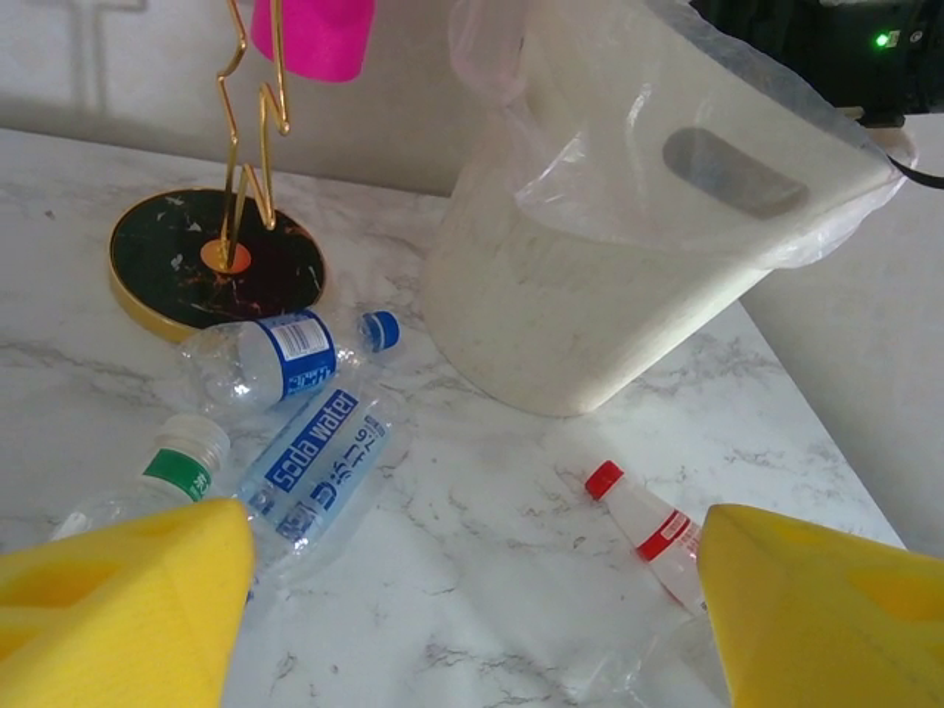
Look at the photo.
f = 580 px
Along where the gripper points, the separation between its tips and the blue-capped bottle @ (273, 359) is 24 centimeters.
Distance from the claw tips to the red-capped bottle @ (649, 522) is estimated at 38 centimeters.
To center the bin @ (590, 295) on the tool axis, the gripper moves 7 centimeters to the right and 8 centimeters down.
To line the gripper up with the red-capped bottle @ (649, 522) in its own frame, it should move 13 centimeters to the right and 26 centimeters down.
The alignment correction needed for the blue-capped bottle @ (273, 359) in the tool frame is 13 centimeters to the left and 11 centimeters down.
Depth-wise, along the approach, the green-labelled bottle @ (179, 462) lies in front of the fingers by 17 centimeters.
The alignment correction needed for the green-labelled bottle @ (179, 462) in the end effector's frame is 16 centimeters to the left and 13 centimeters down.
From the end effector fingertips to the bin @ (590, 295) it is 31 centimeters.
